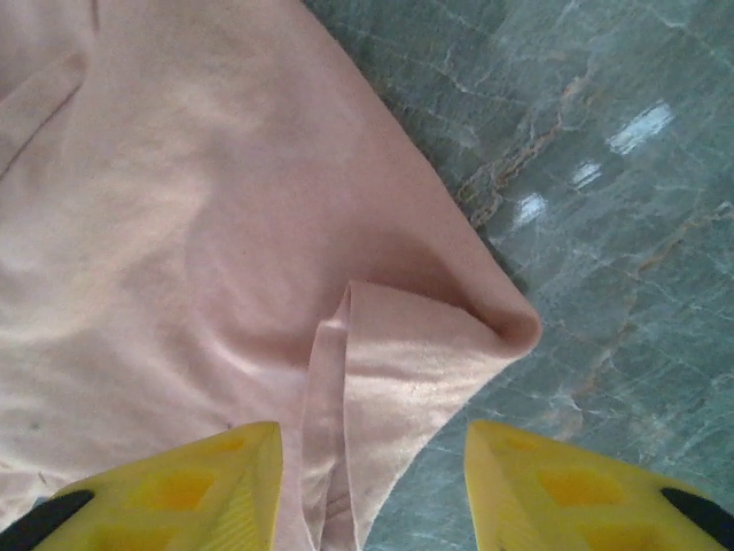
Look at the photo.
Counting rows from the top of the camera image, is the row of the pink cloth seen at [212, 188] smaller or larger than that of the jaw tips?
smaller
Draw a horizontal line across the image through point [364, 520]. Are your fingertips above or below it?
above
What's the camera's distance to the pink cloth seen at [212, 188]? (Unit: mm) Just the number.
115
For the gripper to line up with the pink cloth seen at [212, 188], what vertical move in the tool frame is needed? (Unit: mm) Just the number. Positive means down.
-41
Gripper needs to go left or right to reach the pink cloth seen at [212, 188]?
left
